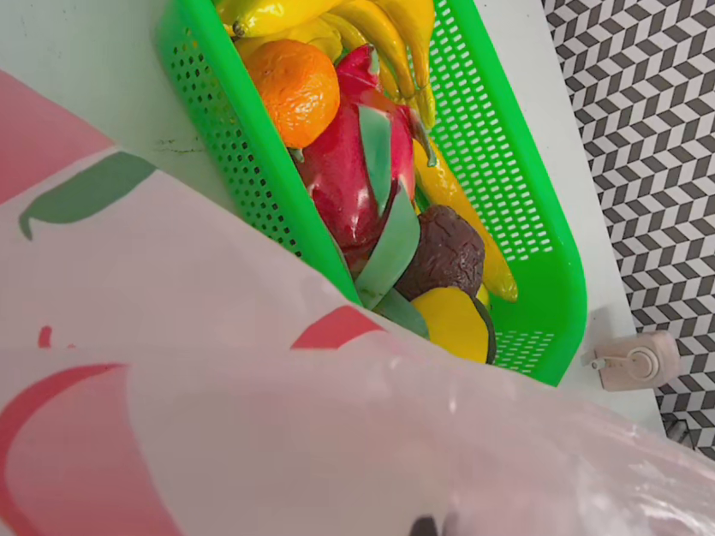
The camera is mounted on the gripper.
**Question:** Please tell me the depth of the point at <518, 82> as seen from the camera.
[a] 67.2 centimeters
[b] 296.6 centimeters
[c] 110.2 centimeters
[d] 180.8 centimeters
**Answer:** a

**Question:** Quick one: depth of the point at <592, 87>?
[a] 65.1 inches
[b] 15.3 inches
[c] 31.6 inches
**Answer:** c

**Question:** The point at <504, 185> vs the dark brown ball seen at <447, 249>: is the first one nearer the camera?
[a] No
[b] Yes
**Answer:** a

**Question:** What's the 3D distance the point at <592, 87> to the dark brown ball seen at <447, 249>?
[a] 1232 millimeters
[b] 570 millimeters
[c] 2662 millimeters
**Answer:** b

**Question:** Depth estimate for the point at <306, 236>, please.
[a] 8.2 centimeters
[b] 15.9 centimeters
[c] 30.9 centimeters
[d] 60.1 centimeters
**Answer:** c

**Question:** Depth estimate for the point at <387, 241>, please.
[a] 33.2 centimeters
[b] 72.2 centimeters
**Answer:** a

